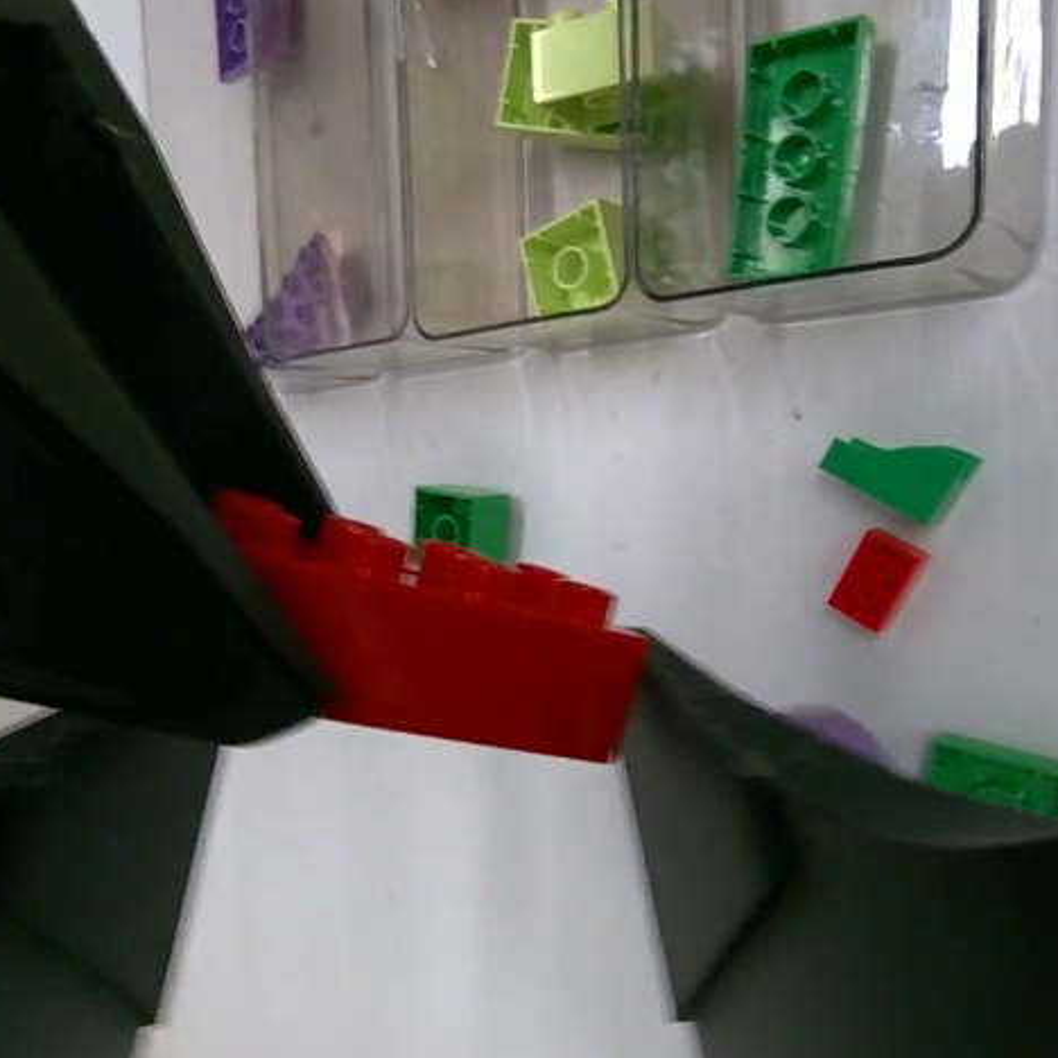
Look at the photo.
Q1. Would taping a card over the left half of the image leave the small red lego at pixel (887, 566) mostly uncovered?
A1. yes

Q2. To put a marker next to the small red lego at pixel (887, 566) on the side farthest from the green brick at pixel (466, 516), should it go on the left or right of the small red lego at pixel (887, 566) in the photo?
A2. right

